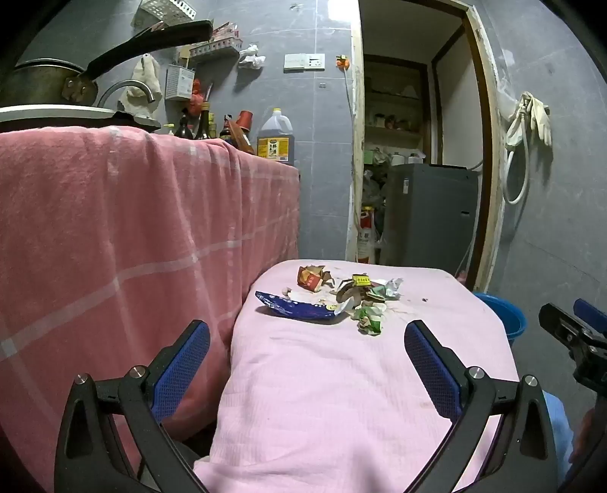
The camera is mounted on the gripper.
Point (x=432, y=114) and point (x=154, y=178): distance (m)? About 2.35 m
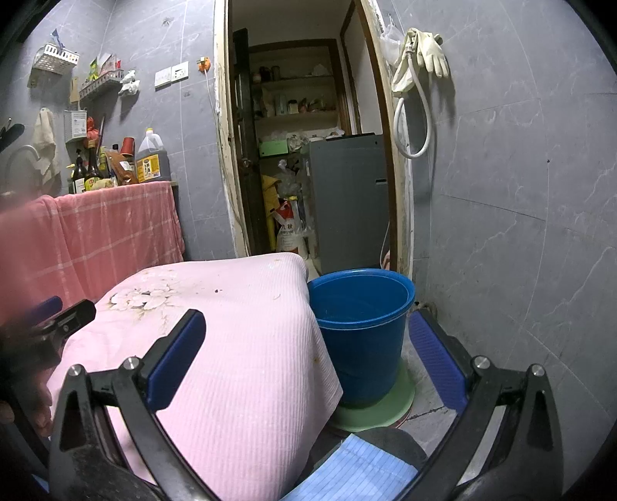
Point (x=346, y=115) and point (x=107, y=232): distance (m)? About 2.04 m
